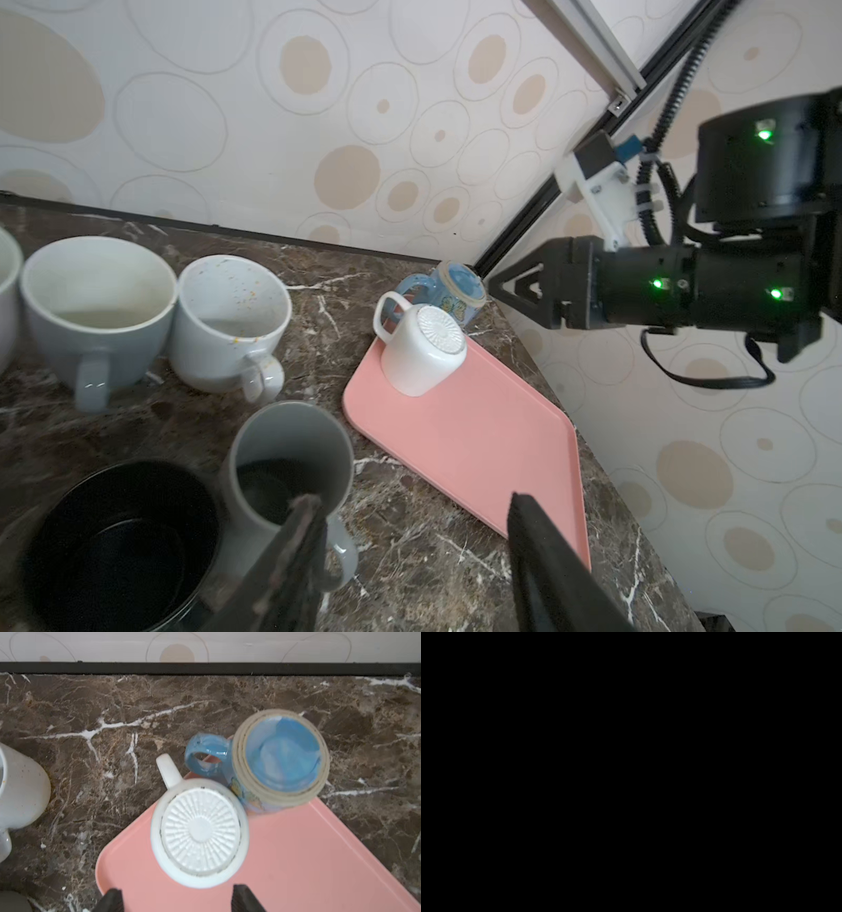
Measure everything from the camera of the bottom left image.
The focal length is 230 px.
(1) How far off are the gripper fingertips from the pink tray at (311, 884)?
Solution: roughly 251 mm
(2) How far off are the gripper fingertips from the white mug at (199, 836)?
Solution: roughly 113 mm
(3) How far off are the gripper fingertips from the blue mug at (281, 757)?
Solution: roughly 147 mm
